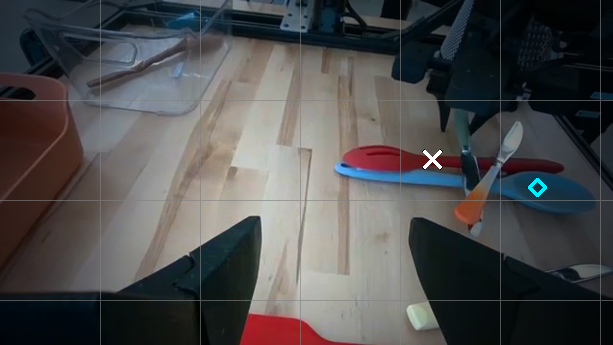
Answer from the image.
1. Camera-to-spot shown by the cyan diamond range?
341 mm.
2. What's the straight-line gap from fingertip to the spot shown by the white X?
Something like 279 mm.
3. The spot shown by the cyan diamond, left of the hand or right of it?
Right, no doubt.
